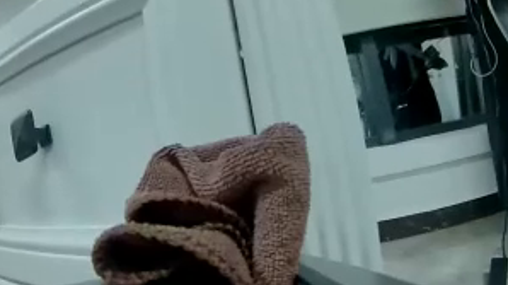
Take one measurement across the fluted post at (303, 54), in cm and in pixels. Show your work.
Real size ≈ 4.9 cm
Edge pixels: (246, 67), (344, 45)
Size in the image = sqrt((344 - 246)^2 + (67 - 45)^2) = 100 px
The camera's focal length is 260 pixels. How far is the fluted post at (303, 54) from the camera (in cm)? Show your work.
Distance = focal length * real size / size in the image = 260 * 4.9 / 100 = 12.7 cm
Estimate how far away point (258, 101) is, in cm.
12.3
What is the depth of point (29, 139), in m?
0.134
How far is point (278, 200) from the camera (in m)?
0.080
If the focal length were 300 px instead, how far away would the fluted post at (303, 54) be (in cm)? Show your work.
Distance = focal length * real size / size in the image = 300 * 4.9 / 100 = 14.7 cm
